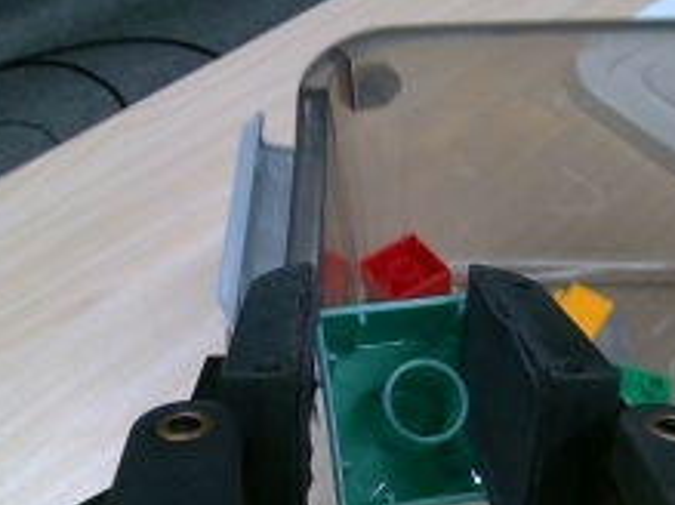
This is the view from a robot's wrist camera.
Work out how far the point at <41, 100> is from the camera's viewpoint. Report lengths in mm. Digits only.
1388

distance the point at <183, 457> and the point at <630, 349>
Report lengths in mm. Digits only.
291

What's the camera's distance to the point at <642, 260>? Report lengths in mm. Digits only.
340

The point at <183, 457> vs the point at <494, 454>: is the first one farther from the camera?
no

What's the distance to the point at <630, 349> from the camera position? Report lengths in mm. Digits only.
312

